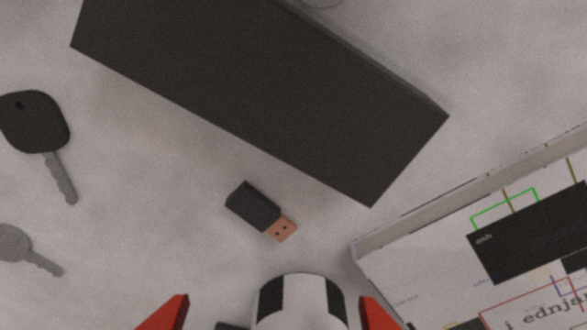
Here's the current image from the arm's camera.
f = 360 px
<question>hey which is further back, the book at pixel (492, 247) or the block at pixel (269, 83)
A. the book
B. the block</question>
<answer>A</answer>
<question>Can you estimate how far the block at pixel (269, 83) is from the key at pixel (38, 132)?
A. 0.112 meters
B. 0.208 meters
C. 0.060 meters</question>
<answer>A</answer>
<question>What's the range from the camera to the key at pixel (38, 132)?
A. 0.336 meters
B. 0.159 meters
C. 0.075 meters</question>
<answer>B</answer>
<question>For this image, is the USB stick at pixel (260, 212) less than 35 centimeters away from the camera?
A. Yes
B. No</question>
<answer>A</answer>
